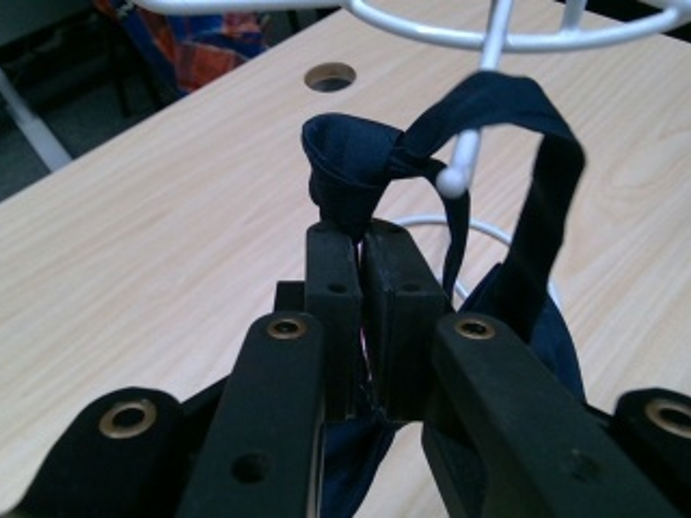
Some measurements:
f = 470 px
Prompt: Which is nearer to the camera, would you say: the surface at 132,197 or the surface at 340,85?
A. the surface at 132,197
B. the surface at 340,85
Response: A

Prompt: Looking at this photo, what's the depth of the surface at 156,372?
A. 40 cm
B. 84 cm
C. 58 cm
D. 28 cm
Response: D

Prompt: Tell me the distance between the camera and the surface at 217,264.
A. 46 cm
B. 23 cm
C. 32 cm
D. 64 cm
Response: C

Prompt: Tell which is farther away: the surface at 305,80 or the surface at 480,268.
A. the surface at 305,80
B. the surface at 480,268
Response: A

